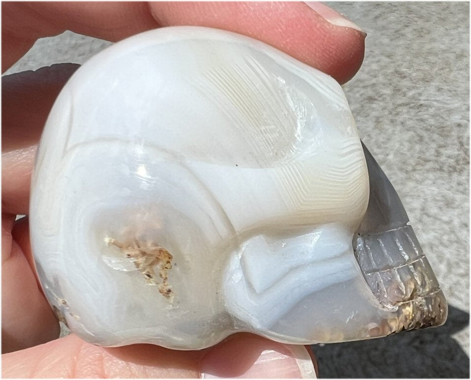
### 22 millimetres of clearance, enough for the carved crystal skull at (205, 199)?
no

### From where this photo was taken, how far away is the carved crystal skull at (205, 199) (mm)? Reply in plain English.
The carved crystal skull at (205, 199) is at a depth of 101 millimetres.

